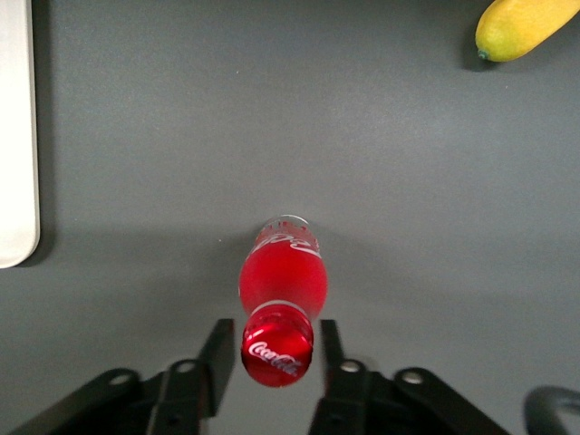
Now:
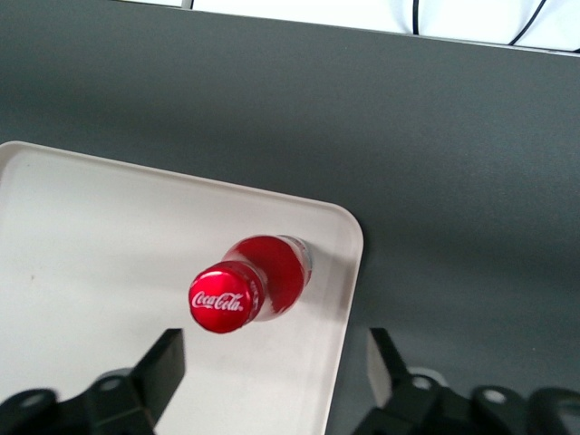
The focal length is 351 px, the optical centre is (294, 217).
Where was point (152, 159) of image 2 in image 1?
out of view
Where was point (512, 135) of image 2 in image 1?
out of view
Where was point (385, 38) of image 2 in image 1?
out of view
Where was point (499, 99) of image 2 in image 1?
out of view
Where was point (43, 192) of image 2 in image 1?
out of view
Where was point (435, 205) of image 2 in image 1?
out of view
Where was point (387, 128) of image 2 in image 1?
out of view
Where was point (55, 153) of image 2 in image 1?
out of view
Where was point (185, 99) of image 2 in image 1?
out of view
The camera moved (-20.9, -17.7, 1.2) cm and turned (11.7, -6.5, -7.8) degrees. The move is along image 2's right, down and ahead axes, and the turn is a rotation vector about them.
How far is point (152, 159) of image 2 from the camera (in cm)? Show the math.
Same point in image 1: out of view, so can't triangulate
Estimated depth ≈ 34.0 cm
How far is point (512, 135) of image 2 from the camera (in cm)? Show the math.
Same point in image 1: out of view, so can't triangulate
Estimated depth ≈ 31.1 cm
